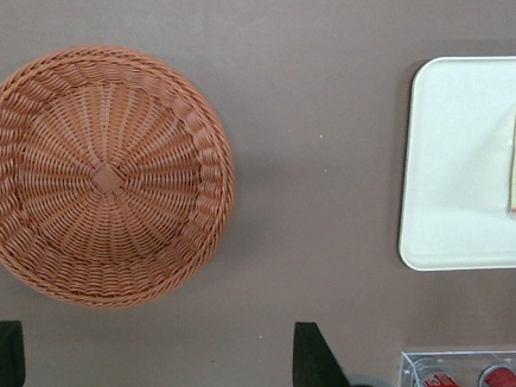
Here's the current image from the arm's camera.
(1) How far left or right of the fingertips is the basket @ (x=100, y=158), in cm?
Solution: 9.8 centimeters left
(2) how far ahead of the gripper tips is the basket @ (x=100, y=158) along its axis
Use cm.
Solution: roughly 38.4 centimeters
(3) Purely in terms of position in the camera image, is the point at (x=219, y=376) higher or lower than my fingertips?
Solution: lower
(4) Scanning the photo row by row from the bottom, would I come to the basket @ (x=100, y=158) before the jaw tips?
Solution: no
